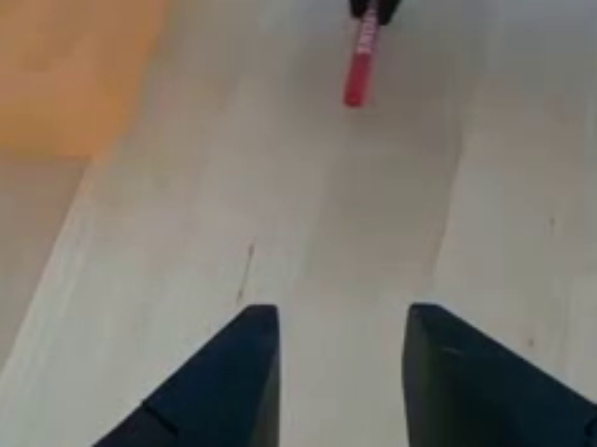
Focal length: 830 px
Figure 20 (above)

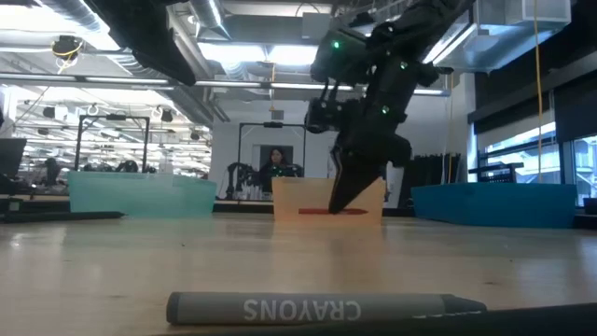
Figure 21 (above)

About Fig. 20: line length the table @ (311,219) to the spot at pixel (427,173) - 4.8 cm
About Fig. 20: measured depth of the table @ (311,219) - 30.9 cm
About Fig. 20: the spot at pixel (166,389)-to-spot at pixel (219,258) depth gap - 22.5 cm
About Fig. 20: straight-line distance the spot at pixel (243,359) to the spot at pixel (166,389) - 1.1 cm
